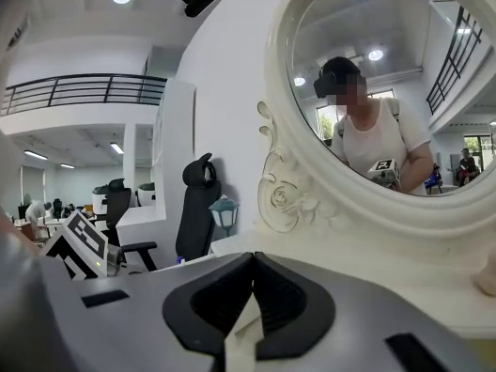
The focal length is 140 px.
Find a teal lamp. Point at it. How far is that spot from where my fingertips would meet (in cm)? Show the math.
Where the fingertips would meet: at (248, 248), depth ≈ 10.7 cm
Teal lamp: at (224, 209), depth ≈ 34.5 cm
Ahead = object depth − fingertip depth = 34.5 − 10.7 = 23.8 cm
Right of the fingertips ≈ -7.5 cm
Down from the fingertips ≈ 1.6 cm
Distance = √(ahead² + right² + down²) = √(23.8² + (-7.5)² + 1.6²) = 25.0 cm
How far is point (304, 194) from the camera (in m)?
0.26
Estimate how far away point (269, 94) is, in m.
0.29
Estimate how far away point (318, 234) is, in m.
0.24
